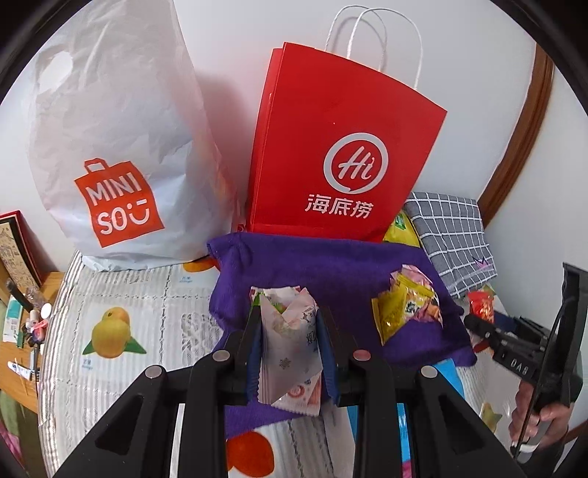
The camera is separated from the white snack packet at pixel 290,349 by 11 cm.
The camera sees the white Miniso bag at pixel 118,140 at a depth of 12 cm.
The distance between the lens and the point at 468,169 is 42 cm.
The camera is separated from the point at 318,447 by 16 cm.
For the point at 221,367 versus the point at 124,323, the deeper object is the point at 124,323.
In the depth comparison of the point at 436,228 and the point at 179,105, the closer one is the point at 179,105.
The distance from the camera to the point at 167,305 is 23 cm.
